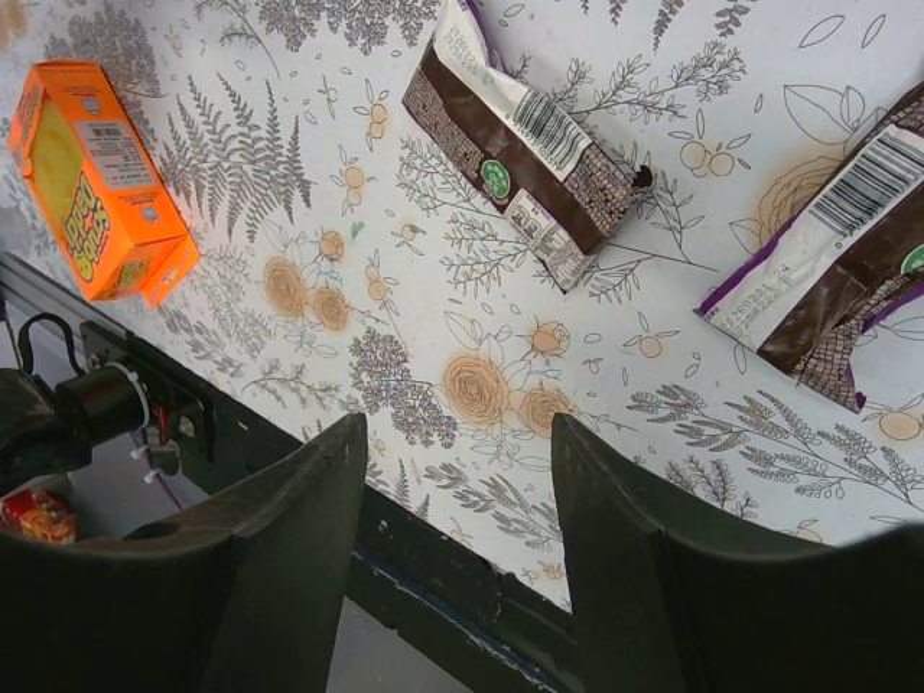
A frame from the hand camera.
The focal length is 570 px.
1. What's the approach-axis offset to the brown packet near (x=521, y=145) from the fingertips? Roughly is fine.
Estimated 0.12 m.
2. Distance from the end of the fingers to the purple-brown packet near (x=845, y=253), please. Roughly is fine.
About 0.13 m.
